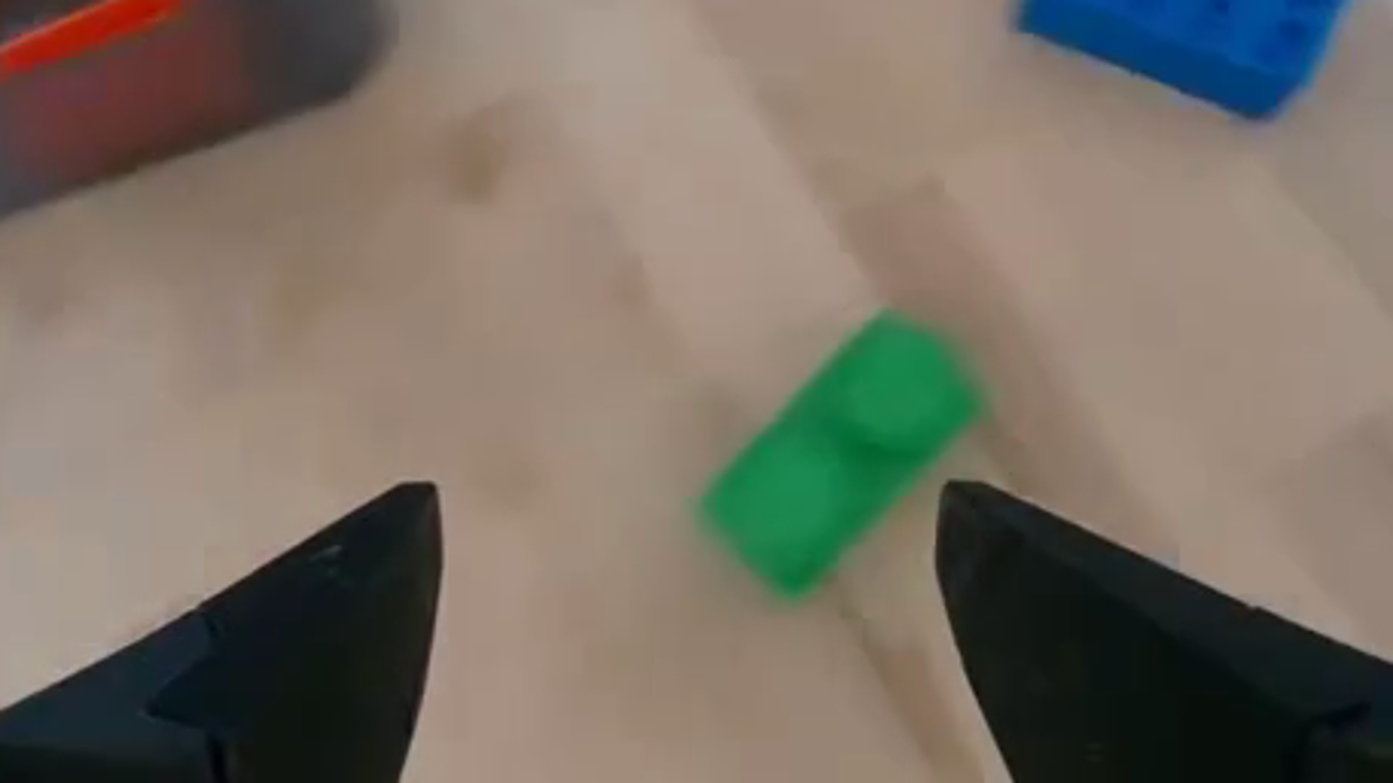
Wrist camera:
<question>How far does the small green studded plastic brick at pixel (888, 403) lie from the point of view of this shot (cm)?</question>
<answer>19.6 cm.</answer>
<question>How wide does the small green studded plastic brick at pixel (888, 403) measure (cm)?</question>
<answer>2.9 cm.</answer>
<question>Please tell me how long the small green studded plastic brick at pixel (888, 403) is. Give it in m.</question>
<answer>0.058 m.</answer>
